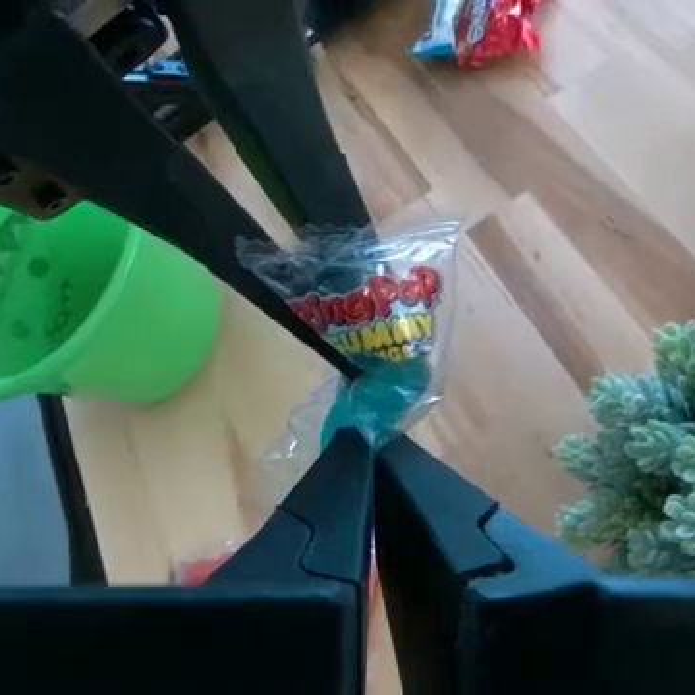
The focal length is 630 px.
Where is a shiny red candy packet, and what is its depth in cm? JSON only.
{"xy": [495, 31], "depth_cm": 40.2}
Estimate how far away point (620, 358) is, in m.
0.327
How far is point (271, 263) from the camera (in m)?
0.102
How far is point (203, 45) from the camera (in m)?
0.093
